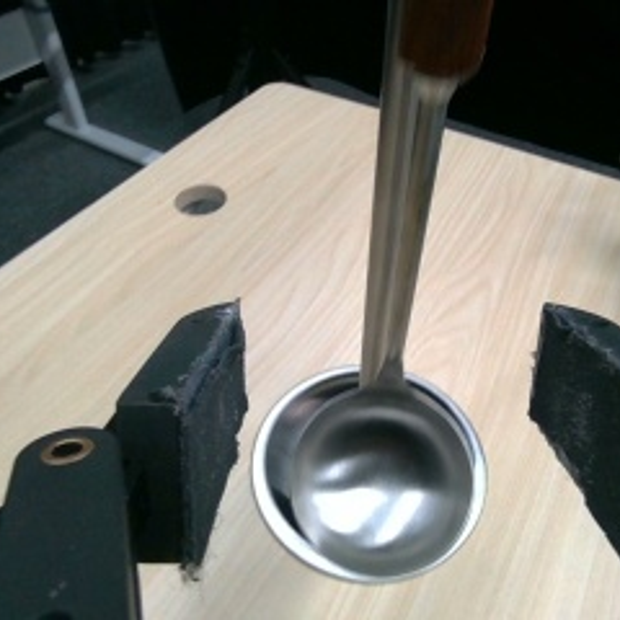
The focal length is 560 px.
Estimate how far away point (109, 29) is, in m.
2.394
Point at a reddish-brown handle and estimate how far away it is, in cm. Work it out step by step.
Position in the image: (448, 55)
Endpoints: (401, 38), (484, 38)
Apparent span = 484 - 401 = 83 px
True span ≈ 1.6 cm
Depth = focal length · true span / apparent span = 560 · 1.6 / 83 = 10.8 cm
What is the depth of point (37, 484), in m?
0.060
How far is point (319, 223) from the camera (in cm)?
52.8
